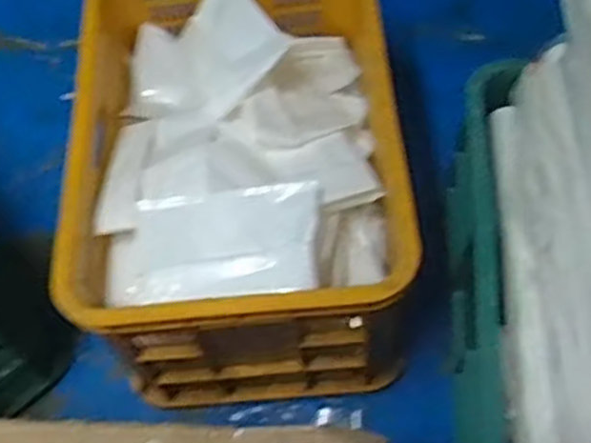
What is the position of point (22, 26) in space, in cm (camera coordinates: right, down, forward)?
(-48.1, -34.3, 127.4)

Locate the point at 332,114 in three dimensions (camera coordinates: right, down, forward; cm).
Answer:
(4.5, -13.3, 92.8)

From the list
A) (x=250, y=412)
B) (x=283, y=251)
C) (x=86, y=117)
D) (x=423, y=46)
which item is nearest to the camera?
(x=283, y=251)

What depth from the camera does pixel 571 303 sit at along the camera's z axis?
674mm

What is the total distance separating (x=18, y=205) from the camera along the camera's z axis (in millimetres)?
1103

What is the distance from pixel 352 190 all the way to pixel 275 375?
0.24 meters

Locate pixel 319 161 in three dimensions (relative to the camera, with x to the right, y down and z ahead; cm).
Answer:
(2.7, -7.0, 87.1)

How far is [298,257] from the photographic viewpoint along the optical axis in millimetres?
748

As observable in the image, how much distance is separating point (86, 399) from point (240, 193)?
380 millimetres

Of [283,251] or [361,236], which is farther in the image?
[361,236]

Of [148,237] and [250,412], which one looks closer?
[148,237]

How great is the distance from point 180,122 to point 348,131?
0.678 ft

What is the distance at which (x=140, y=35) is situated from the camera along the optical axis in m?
1.05

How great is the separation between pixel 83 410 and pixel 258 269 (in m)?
0.38

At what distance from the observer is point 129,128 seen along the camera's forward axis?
3.103 ft

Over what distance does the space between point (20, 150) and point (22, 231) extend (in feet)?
0.58

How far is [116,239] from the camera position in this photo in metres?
0.84

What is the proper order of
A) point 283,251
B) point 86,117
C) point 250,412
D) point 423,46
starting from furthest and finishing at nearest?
point 423,46 > point 250,412 > point 86,117 > point 283,251

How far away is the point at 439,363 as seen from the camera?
939 millimetres

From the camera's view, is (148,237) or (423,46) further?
(423,46)

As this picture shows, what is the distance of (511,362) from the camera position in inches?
29.43

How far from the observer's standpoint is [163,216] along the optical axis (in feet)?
2.68

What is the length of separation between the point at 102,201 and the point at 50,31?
1.783ft
